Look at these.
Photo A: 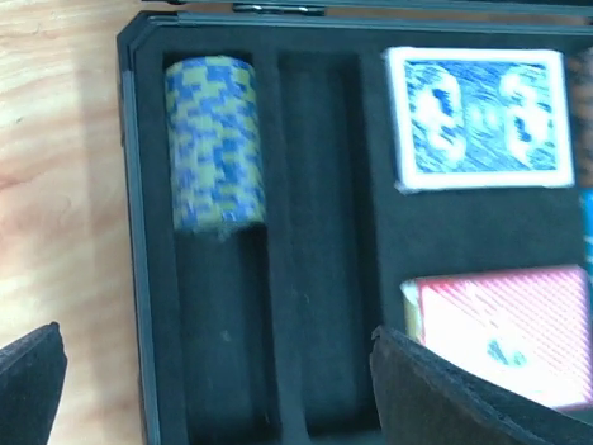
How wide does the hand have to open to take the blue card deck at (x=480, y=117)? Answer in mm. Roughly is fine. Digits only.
67

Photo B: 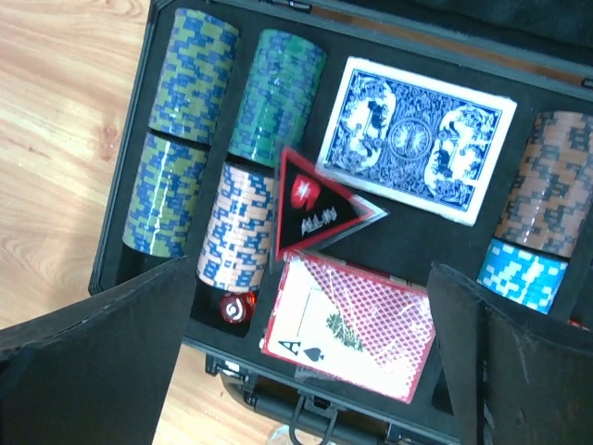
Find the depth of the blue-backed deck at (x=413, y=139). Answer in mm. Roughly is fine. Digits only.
207

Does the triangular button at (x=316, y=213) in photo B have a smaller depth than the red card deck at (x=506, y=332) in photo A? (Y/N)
Y.

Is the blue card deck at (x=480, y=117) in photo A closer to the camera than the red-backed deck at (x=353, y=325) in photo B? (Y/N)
N.

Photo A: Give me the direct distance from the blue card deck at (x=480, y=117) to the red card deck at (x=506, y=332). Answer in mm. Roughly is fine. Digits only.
101

